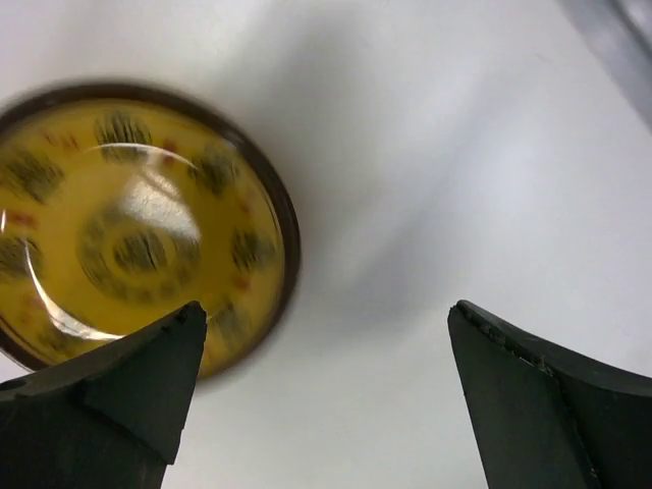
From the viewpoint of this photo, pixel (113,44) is 162 millimeters away.
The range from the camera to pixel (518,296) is 228 millimeters.
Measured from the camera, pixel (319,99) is 175 millimeters away.
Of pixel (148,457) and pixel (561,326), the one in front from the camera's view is pixel (148,457).
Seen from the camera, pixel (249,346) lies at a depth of 207 millimeters.
